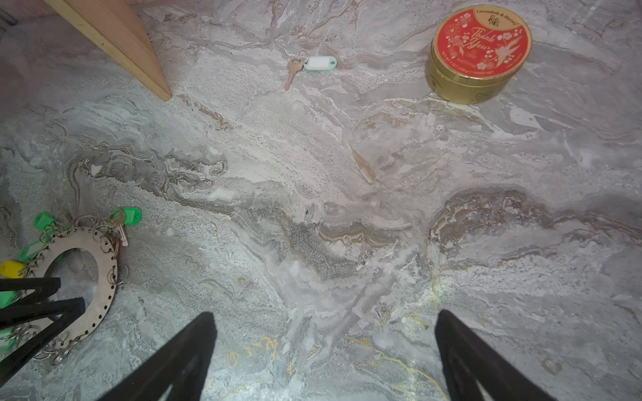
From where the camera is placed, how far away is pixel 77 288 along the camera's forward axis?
0.298 meters

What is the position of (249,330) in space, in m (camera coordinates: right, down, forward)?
(-0.081, 0.139, 0.247)

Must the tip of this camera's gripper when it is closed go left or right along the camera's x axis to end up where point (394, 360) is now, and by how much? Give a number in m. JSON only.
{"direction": "right", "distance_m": 0.071}

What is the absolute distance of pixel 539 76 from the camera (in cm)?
26.9

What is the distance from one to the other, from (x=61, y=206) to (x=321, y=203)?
0.398m

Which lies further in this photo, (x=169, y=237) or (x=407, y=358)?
(x=169, y=237)

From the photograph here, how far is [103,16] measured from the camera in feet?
0.935

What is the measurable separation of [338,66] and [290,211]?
206mm

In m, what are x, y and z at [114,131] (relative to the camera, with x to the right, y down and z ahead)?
(-0.335, -0.097, 0.361)

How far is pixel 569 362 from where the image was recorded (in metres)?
0.197

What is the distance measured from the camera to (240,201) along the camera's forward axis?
291 mm

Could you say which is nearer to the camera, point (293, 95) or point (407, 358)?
point (407, 358)

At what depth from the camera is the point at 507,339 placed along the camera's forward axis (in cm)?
20.8

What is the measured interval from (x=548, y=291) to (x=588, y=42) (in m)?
0.285

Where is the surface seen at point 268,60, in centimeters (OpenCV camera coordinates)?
(-8.3, -19.5, 34.7)

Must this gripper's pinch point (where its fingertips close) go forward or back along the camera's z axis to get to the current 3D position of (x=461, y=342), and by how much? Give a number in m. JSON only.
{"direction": "back", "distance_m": 0.018}

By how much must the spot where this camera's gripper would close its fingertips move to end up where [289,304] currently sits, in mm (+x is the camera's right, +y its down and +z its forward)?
(-36, 62, 153)

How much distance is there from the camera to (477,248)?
232 mm

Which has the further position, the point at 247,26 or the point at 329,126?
the point at 247,26

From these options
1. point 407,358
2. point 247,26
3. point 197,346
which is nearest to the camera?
point 197,346

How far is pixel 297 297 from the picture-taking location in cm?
24.8

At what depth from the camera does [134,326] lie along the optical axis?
270 millimetres

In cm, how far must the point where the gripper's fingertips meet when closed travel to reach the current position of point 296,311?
16.7

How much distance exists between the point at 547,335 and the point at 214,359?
0.328 metres

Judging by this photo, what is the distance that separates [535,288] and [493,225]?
0.063 metres

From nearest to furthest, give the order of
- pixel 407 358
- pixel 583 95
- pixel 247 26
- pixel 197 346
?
pixel 197 346 < pixel 407 358 < pixel 583 95 < pixel 247 26

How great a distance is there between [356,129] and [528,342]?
0.265 meters
